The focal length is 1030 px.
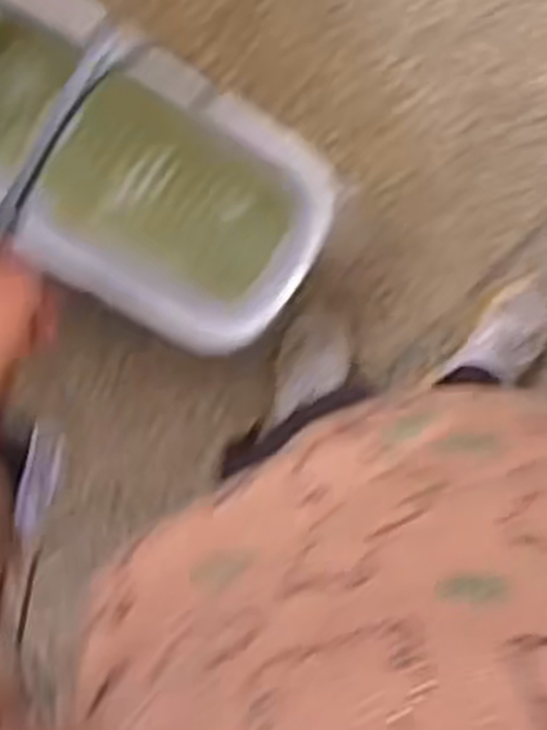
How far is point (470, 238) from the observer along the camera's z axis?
1.349m

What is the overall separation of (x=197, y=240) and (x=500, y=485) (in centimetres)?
104.5

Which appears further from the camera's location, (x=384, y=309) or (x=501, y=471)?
(x=384, y=309)

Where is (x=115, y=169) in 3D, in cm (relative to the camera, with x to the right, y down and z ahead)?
(-20.2, -25.3, 133.1)

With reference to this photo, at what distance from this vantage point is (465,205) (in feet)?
4.407

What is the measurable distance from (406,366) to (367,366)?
0.052 metres

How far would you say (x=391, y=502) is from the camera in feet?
1.118

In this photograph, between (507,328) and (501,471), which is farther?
(507,328)

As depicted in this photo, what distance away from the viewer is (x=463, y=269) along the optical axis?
135.5 cm

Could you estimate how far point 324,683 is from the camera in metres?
0.268

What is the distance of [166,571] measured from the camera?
0.429 meters

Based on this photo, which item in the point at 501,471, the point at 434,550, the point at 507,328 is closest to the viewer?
the point at 434,550

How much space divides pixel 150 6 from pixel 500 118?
1.564ft

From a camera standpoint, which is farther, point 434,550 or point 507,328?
point 507,328

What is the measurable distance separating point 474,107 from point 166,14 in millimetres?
417

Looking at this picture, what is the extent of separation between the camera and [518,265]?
1.347 m

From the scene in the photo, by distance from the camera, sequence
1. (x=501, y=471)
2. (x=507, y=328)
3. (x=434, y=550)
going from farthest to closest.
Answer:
(x=507, y=328) > (x=501, y=471) > (x=434, y=550)

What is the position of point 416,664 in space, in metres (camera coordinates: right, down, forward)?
(0.037, 0.076, 0.267)

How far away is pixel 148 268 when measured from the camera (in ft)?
4.510

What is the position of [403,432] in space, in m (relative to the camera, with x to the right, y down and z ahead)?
(0.052, 0.027, 0.412)

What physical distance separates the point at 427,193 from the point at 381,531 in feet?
3.503

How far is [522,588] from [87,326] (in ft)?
3.579

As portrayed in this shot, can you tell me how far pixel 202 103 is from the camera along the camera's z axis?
1.163 meters
